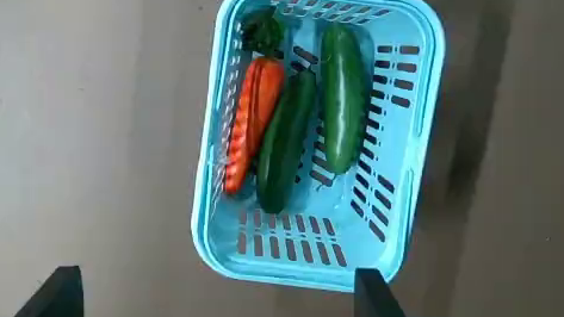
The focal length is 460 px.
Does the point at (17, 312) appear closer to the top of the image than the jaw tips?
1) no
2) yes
1

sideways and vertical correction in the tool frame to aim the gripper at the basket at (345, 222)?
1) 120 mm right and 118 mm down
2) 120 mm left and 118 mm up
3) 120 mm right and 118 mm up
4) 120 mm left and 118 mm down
1

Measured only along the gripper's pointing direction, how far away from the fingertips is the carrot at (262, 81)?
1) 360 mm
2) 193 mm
1

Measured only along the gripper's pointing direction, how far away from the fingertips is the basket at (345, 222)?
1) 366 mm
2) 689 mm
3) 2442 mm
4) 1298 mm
1

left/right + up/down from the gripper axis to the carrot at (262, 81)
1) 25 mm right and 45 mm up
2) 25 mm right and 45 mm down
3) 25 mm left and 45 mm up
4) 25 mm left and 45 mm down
1

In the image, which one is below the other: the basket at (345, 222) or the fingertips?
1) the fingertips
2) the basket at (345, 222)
1

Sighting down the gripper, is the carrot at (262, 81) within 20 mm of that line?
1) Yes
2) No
2

